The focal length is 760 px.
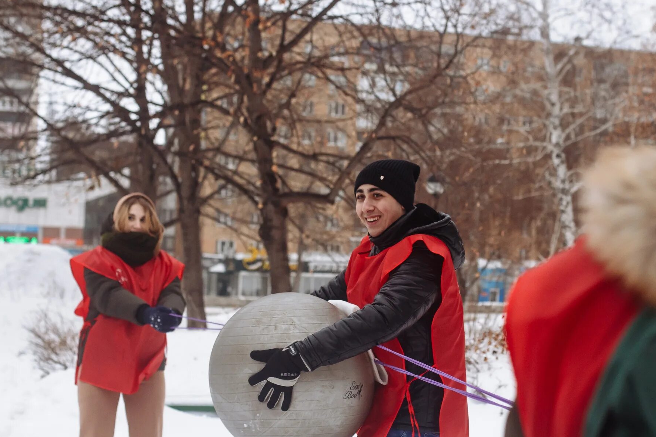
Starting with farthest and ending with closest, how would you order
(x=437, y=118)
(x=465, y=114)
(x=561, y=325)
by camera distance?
1. (x=465, y=114)
2. (x=437, y=118)
3. (x=561, y=325)

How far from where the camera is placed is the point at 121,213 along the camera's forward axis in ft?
15.1

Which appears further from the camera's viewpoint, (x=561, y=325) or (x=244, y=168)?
(x=244, y=168)

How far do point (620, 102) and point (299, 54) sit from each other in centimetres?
1357

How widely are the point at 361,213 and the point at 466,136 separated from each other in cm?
1366

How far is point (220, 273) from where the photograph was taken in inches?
1754

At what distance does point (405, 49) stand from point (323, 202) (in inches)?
120

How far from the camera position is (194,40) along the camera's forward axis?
12.0 metres

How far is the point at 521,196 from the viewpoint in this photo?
2535 centimetres

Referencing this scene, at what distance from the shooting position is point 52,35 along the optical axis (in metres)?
13.0

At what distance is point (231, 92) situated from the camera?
47.2 feet

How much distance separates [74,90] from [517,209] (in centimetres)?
2004

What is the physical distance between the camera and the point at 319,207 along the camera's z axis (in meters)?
17.6

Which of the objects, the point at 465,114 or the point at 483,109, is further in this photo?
the point at 465,114

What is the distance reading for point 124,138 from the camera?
75.7 ft

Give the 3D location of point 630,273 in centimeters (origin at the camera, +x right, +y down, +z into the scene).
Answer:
(39, 7, 96)

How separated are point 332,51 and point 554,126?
868cm

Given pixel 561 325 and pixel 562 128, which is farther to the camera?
pixel 562 128

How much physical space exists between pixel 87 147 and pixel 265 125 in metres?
6.10

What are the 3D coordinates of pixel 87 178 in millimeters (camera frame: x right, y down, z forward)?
(-4452, -741, 14390)

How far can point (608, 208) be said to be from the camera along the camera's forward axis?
1.02 metres

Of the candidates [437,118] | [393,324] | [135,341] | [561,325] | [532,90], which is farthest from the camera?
[532,90]

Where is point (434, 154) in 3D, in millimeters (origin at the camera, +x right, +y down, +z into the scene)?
(1959, -1187, 13862)
